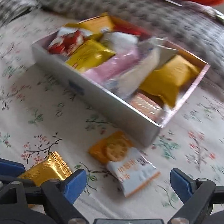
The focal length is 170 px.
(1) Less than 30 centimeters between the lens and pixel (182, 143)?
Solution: yes
